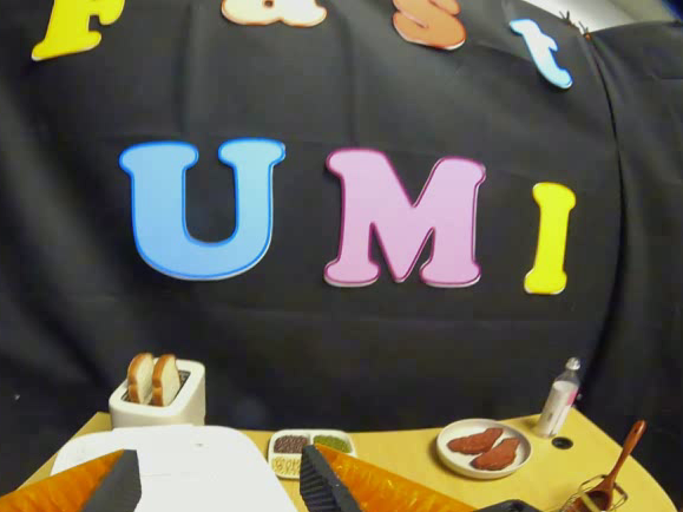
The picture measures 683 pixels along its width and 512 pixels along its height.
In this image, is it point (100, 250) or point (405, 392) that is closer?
point (100, 250)

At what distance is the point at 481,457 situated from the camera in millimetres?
578

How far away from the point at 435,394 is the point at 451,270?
1.031ft

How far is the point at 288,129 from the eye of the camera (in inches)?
27.60

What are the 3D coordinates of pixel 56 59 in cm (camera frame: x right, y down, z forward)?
(-57.6, -53.7, 56.1)

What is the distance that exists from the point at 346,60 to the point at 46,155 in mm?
679

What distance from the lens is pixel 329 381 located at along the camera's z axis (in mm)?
752

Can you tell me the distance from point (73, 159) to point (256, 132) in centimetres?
38.2

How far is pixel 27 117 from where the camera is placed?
559 millimetres

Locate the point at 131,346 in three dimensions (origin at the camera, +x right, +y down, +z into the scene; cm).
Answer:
(-41.7, 21.0, 65.7)

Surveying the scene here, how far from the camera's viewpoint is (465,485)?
0.523 metres

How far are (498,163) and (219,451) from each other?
831mm

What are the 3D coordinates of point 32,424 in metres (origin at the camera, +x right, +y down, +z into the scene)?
(-0.714, 0.476, 0.598)

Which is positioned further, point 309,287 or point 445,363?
point 445,363

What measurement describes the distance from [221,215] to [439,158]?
0.475 m

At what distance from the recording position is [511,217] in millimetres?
822

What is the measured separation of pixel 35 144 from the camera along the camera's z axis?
0.572 metres

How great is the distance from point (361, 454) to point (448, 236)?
1.682 feet

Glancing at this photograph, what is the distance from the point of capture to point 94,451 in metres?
0.306

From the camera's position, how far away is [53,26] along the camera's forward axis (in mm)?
543

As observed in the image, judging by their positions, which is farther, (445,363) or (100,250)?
(445,363)
